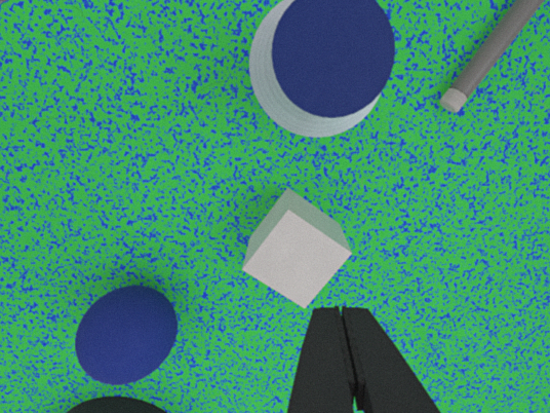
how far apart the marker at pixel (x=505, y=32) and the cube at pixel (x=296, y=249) 16.4 centimetres.
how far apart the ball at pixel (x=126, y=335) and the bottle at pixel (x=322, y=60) 18.0 centimetres.
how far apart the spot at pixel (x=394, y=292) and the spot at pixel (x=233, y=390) 14.8 centimetres.
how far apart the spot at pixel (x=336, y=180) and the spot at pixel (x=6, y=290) 23.9 centimetres.
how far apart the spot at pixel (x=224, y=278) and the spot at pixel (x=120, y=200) 8.6 centimetres.
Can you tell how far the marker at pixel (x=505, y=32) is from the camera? 16.5 centimetres.
